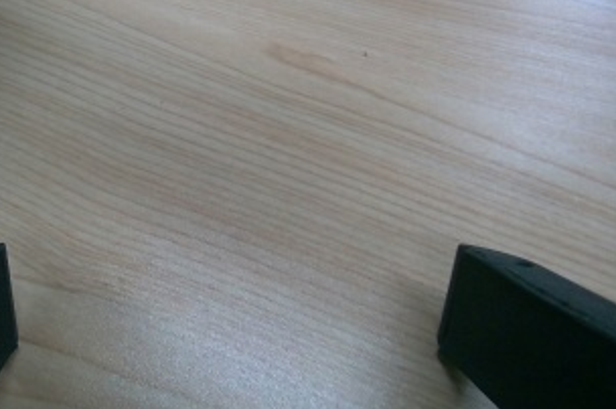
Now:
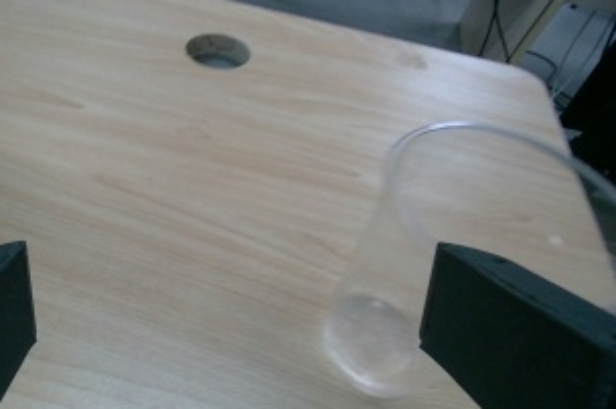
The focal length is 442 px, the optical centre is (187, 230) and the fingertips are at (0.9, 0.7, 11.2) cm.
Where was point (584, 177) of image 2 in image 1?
out of view
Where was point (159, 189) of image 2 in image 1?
[382, 75]
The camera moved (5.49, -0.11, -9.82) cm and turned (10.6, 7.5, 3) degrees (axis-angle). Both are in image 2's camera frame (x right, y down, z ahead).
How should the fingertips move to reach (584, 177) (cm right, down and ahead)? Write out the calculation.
In image 1: out of view, so can't triangulate
Depth ≈ 13.8 cm
Right of the camera = (x - centre x) * depth / focal length = (584 - 187) * 13.8 / 442 = 12.4 cm
Down from the camera = (y - centre y) * depth / focal length = (177 - 230) * 13.8 / 442 = -1.7 cm
From the fingertips = (right, down, depth) - fingertips = (12.4, -1.7, 13.8) - (0.9, 0.7, 11.2) = (11.5, -2.4, 2.6) cm
Between the fingers? no
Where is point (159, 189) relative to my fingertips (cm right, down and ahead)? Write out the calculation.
In image 1: (382, 75)
Lens distortion: small
With the camera's turn undone = (382, 75) rotated by (-10.6, -7.5, -3) degrees = (304, 159)
Parallax in x = 304 - 159 = 145 px
Pixels from centre = 304 - 187 = 117 px
Depth = (focal length * move right - pixels from centre * move ahead) / parallax = (442 * 5.49 - 117 * (-9.82)) / 145 = (2426.58 - (-1148.94)) / 145 = 3575.52 / 145 = 24.7 cm
Right of the camera = (x - centre x) * depth / focal length = (159 - 187) * 24.7 / 442 = -1.6 cm
Down from the camera = (y - centre y) * depth / focal length = (189 - 230) * 24.7 / 442 = -2.3 cm
From the fingertips = (right, down, depth) - fingertips = (-1.6, -2.3, 24.7) - (0.9, 0.7, 11.2) = (-2.5, -3.0, 13.5) cm
Between the fingers? no
